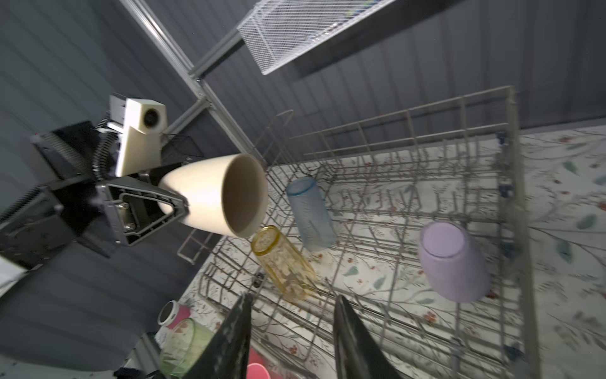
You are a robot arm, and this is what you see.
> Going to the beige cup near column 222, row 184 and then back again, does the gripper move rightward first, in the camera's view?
no
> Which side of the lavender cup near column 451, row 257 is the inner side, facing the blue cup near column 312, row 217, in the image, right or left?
left
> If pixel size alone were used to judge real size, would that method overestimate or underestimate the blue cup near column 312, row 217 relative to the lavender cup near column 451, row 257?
underestimate
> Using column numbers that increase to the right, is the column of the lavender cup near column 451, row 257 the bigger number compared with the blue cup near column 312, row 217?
yes
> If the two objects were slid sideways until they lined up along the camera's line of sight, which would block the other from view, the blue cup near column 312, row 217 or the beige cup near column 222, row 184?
the beige cup
